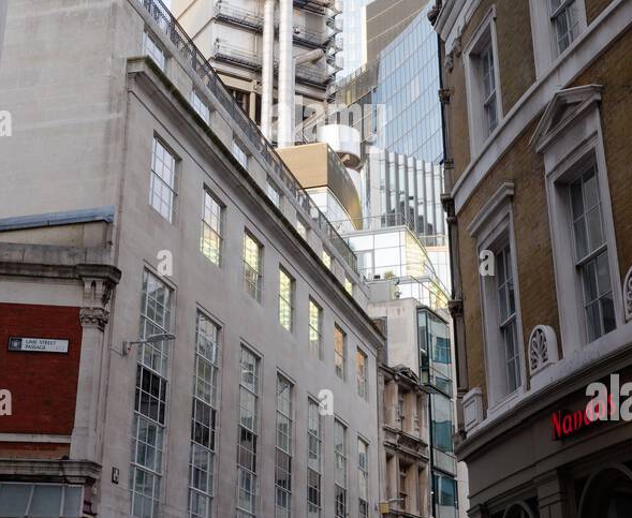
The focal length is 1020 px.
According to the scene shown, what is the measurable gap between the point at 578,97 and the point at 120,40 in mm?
16459

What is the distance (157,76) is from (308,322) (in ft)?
46.3

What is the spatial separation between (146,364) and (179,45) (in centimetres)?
1155

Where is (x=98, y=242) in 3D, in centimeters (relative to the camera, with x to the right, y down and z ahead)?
(-534, -41, 2518)

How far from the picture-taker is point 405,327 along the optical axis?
58.8 m

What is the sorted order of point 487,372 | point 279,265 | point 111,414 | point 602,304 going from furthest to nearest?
1. point 279,265
2. point 111,414
3. point 487,372
4. point 602,304

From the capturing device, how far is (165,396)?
1077 inches

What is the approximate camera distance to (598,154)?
14.3m

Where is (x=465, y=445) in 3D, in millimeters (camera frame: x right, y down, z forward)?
(2697, 3346, 18732)

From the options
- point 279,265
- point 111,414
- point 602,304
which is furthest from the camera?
point 279,265

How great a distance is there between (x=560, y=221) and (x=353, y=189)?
60.7 metres

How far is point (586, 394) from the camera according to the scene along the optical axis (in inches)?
547

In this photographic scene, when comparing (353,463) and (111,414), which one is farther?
(353,463)

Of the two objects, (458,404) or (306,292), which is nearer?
(458,404)

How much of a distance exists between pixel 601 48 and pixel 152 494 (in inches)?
664

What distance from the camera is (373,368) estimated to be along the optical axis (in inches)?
1892

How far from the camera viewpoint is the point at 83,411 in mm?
23611

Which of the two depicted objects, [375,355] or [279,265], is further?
[375,355]

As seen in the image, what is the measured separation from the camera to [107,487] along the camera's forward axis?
23876 mm

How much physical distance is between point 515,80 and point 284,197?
23.1m

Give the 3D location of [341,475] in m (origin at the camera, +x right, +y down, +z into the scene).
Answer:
(1.04, 8.57, 41.46)

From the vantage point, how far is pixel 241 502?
31581 millimetres

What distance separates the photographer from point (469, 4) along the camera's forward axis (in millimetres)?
19931
